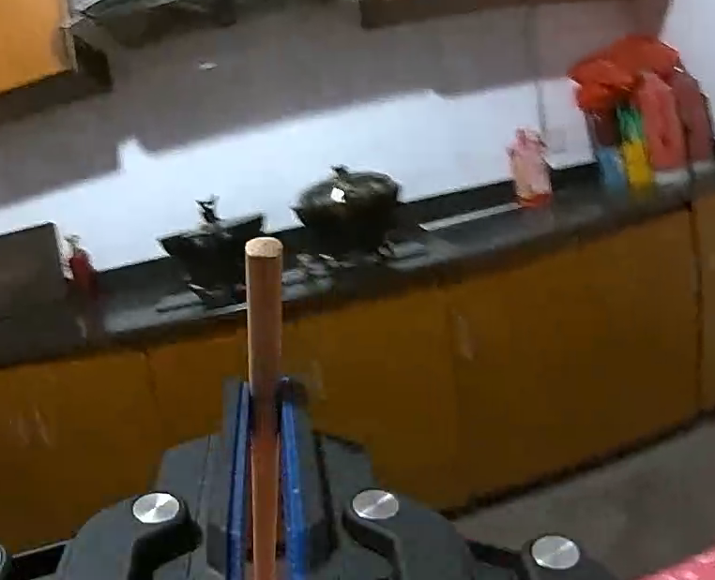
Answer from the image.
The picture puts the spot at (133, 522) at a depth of 0.07 m.
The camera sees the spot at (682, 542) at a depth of 1.21 m.
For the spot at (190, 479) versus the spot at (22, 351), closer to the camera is the spot at (190, 479).
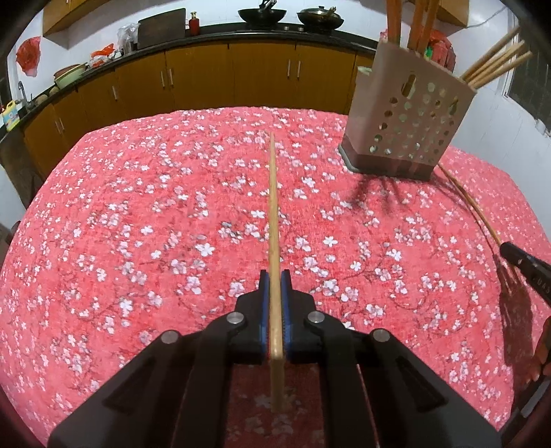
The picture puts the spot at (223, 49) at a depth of 0.86 m.
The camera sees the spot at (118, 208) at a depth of 0.16 m.
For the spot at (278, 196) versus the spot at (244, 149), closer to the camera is the spot at (278, 196).
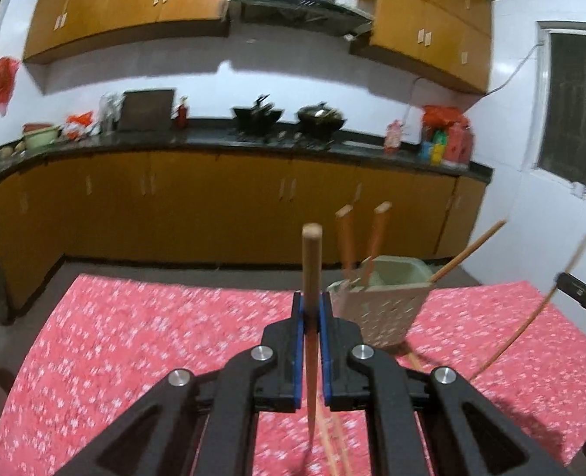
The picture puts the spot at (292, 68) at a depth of 1.63 m.
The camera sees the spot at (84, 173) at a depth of 1.15 m.
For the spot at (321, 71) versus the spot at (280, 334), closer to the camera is the spot at (280, 334).
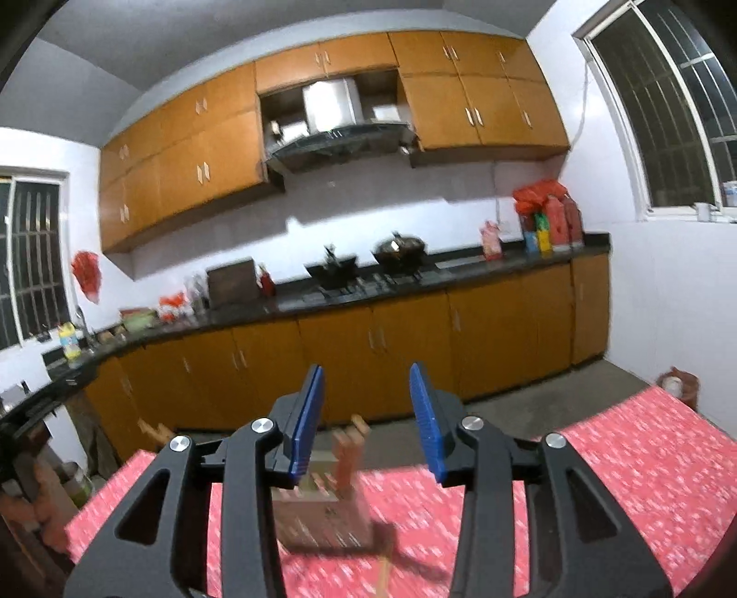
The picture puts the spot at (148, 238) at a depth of 1.78 m.
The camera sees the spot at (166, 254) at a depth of 1.93 m.
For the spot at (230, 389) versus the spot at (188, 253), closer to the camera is the spot at (230, 389).
